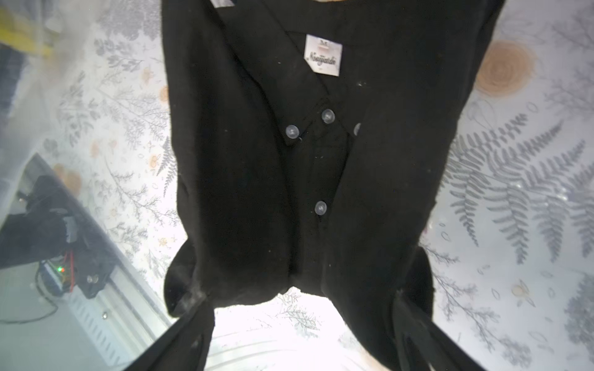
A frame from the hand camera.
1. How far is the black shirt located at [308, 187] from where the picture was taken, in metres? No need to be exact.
approx. 0.18 metres
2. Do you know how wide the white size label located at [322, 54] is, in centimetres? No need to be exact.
approx. 3 centimetres
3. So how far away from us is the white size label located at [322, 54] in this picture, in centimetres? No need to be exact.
approx. 18 centimetres
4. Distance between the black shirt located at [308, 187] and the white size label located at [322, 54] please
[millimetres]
approx. 111 millimetres
